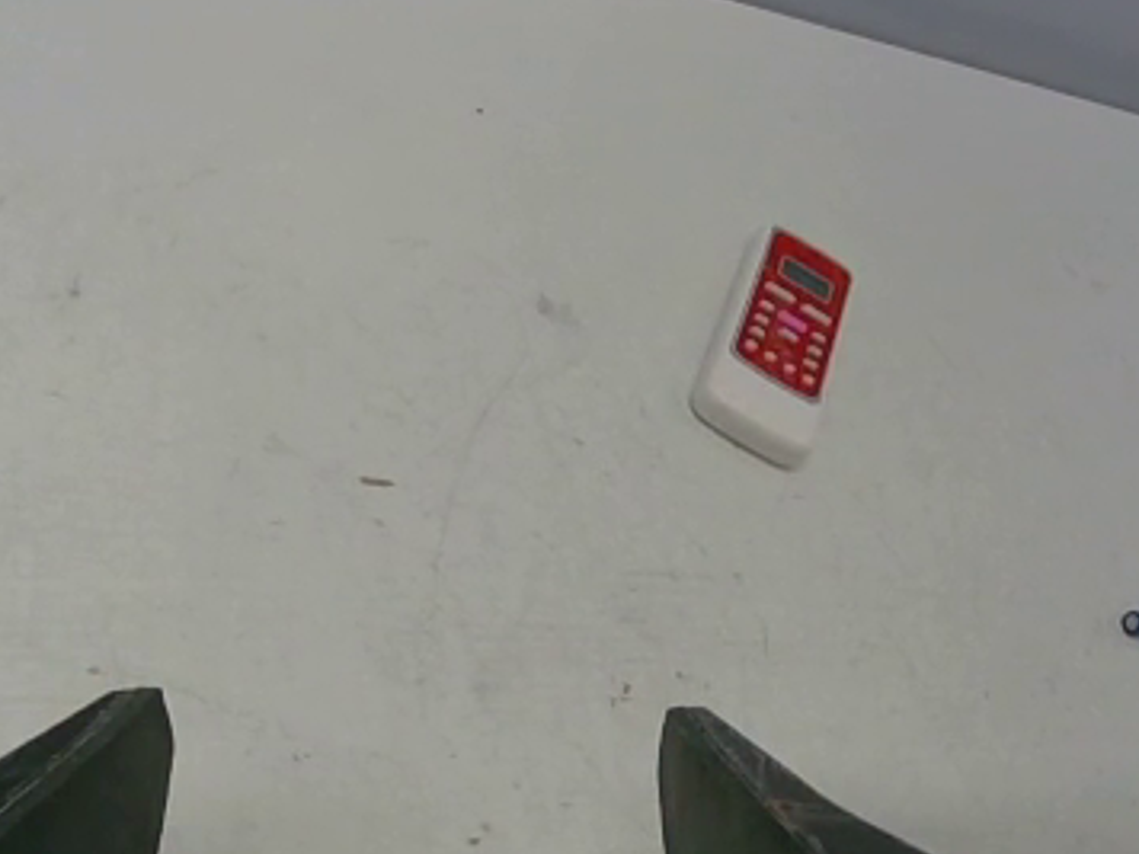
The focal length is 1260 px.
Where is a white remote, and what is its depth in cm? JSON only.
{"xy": [759, 391], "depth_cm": 51.4}
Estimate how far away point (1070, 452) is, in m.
0.602
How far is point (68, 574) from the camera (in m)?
0.380
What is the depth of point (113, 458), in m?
0.406
